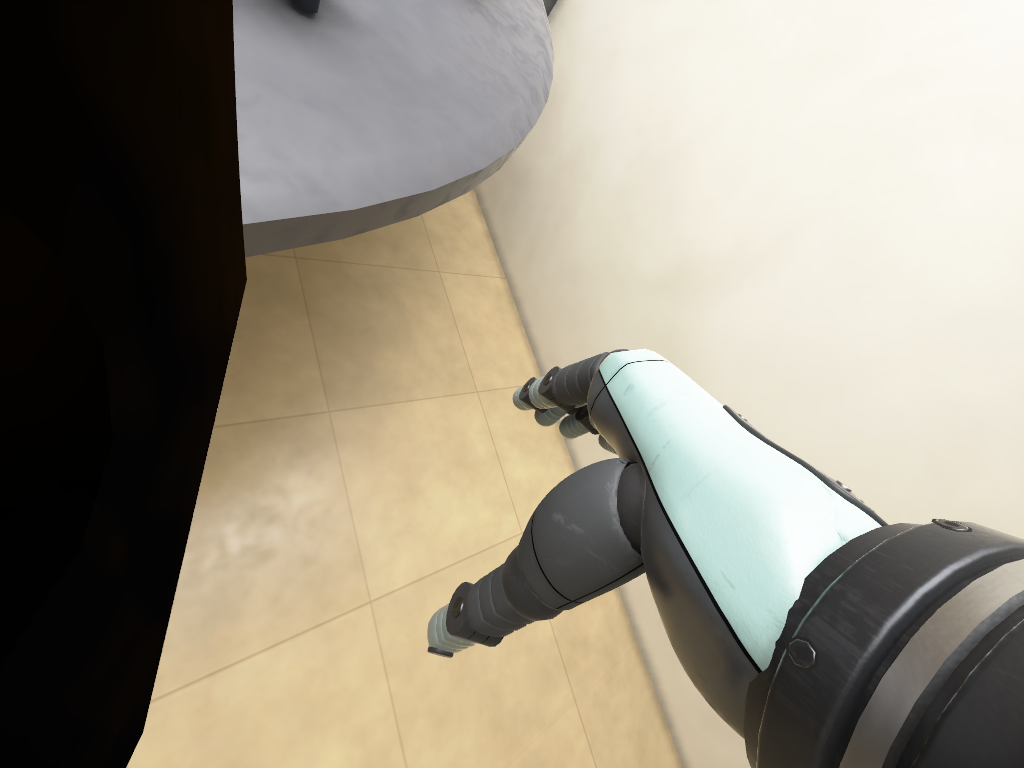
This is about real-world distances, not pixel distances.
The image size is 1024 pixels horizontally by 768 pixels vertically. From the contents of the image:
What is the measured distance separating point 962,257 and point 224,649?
4.760 ft

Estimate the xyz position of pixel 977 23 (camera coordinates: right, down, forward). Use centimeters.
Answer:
(74.0, -57.3, 62.3)

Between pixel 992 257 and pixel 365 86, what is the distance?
3.125ft

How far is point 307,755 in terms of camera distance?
716 mm

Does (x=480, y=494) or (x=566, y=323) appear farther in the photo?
(x=566, y=323)

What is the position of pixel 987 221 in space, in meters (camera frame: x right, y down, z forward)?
(0.769, -0.263, 0.635)

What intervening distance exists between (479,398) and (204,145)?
1234 millimetres

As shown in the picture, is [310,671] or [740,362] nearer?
[310,671]

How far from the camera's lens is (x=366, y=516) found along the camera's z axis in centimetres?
92.8

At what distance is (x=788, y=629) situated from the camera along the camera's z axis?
2.27 inches

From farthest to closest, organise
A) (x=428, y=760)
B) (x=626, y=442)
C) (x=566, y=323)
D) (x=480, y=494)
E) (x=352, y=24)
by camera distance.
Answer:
(x=566, y=323), (x=480, y=494), (x=428, y=760), (x=352, y=24), (x=626, y=442)

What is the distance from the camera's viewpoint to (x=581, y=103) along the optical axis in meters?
1.21

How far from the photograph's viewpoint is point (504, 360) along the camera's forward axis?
1.38 meters

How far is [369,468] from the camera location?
975 mm

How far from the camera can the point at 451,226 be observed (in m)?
1.49

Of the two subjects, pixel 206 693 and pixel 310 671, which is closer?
pixel 206 693

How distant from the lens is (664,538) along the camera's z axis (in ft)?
0.25

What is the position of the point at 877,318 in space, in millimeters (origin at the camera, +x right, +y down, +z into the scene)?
(694, -124, 745)

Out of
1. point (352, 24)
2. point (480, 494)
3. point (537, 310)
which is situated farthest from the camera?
point (537, 310)

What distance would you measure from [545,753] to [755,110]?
1.57m

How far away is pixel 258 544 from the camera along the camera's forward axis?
2.601ft

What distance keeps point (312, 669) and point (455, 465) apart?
52.9cm

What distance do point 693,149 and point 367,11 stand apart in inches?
33.75
